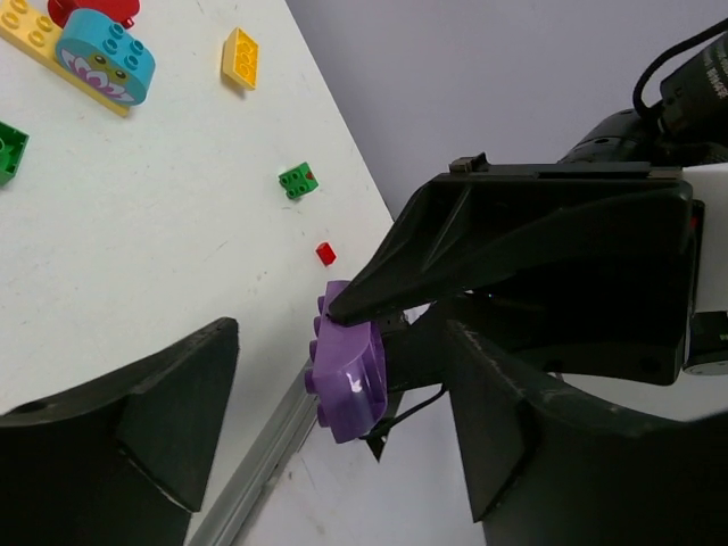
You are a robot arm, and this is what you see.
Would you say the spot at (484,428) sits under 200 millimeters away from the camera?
yep

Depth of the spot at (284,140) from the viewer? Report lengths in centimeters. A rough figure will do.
54 centimeters

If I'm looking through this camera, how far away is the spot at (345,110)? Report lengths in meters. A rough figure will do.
0.73 meters

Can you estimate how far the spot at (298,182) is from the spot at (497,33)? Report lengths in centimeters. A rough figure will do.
35 centimeters

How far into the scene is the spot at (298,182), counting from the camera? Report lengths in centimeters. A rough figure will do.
51 centimeters

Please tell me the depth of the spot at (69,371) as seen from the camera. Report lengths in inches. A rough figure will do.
11 inches

